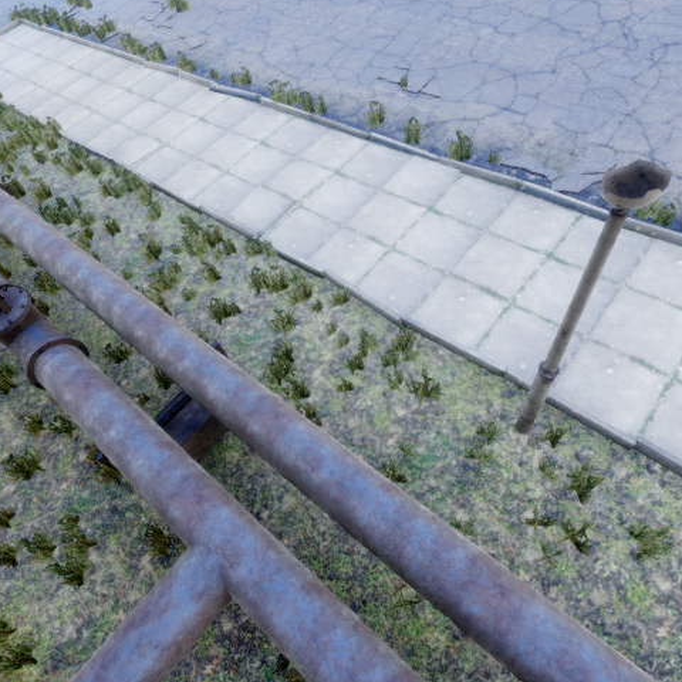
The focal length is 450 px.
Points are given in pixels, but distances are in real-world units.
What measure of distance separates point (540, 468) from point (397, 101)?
7658 millimetres

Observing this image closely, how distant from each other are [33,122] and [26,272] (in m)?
4.89

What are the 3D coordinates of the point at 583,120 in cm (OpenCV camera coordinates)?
(414, -375, 812)

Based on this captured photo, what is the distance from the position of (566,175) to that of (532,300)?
8.53ft

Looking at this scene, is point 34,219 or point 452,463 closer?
point 452,463

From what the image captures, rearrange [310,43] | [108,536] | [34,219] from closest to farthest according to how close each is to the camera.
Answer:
[108,536]
[34,219]
[310,43]

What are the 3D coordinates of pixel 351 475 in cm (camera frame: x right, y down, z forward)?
(9, 118, 391)

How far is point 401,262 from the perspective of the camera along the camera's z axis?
6953 millimetres

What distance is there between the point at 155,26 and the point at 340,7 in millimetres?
5590

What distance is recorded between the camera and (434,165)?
8.00 meters

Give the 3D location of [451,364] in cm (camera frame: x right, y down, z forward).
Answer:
(140, 32, 583)

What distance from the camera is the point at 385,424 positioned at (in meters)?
5.51

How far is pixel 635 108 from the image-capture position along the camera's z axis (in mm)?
8058

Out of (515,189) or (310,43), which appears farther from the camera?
(310,43)

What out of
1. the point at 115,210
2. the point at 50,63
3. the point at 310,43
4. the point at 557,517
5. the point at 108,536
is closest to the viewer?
the point at 557,517

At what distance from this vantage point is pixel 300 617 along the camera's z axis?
3337 mm

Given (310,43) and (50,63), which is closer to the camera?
(310,43)

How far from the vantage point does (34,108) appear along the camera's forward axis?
12.0 meters

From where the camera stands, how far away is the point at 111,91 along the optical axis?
38.6 ft

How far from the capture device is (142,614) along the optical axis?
11.6ft

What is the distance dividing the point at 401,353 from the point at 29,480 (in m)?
5.21

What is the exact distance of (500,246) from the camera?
6806 mm

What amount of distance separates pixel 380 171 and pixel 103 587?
7457mm
